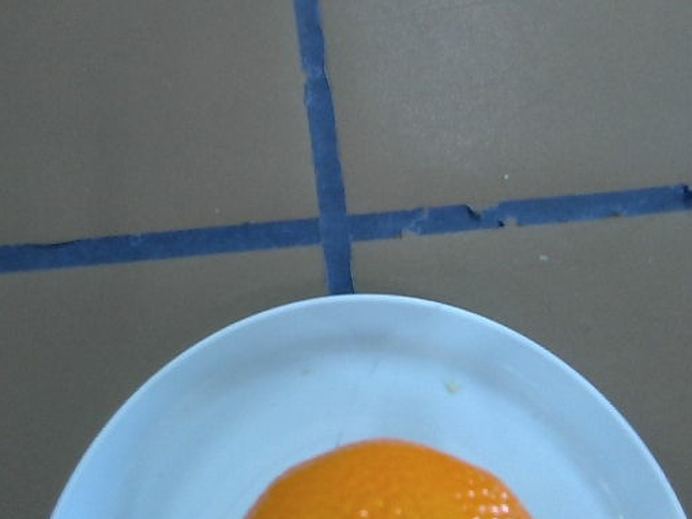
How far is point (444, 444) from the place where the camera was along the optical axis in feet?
0.661

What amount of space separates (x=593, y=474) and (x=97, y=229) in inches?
7.07

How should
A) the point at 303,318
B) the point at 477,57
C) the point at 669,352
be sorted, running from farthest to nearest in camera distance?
the point at 477,57 > the point at 669,352 > the point at 303,318

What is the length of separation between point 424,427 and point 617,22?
16.9cm

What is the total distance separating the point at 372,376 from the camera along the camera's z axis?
202 millimetres

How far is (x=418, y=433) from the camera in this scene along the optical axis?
20.2 centimetres

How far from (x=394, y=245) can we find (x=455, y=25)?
0.297ft

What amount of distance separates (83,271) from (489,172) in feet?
0.477

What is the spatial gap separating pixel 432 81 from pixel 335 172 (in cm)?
5.1

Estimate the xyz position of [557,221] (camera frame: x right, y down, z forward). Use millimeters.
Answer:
(74, -13, 223)

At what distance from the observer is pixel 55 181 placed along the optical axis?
0.217 m

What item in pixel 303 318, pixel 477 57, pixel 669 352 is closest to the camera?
pixel 303 318

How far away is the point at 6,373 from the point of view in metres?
0.203

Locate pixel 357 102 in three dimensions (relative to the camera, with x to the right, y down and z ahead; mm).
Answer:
(4, -58, 230)

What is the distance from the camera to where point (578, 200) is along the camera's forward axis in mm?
225

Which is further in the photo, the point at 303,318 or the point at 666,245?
the point at 666,245

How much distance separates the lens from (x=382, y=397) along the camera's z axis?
203 mm

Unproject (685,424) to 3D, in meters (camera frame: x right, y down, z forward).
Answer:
(0.110, 0.054, 0.210)

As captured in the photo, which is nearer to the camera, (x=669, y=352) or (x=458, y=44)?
(x=669, y=352)

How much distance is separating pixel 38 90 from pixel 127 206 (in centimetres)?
5.7

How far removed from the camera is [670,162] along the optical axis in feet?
0.755

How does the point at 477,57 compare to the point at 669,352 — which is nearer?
the point at 669,352

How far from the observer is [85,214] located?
0.706ft
